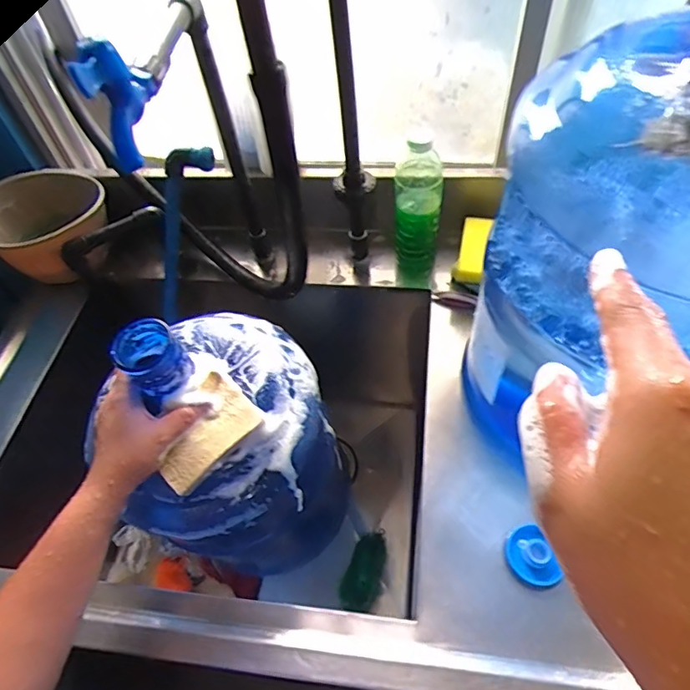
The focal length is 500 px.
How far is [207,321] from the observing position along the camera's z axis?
563 mm

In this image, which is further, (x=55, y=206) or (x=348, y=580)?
(x=348, y=580)

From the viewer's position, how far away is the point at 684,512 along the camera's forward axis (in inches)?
5.00

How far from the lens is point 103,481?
0.414m

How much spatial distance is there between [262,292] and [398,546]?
49.3cm

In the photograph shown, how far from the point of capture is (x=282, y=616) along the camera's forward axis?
49.1 cm

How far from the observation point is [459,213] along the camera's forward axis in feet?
2.372

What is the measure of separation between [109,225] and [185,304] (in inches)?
5.76

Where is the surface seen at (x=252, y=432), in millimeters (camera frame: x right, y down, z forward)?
(-86, 82, 464)

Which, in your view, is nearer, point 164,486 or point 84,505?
point 84,505

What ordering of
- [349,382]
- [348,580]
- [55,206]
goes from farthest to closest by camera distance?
[349,382], [348,580], [55,206]

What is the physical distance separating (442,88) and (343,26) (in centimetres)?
29.4

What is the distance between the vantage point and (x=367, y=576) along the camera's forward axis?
0.787 metres

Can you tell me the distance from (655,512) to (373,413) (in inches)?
33.77

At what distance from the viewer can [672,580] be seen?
0.125 metres

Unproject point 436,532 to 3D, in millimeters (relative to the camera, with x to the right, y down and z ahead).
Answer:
(95, 195, 516)

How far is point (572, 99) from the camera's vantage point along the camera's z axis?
0.314m

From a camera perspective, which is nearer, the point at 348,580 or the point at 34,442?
the point at 34,442

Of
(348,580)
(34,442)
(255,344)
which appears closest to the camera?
(255,344)

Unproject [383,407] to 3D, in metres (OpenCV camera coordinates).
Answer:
(0.077, 0.123, 0.982)

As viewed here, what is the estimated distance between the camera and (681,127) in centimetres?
25.3

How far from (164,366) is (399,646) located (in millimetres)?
334

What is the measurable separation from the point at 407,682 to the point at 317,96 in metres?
0.672
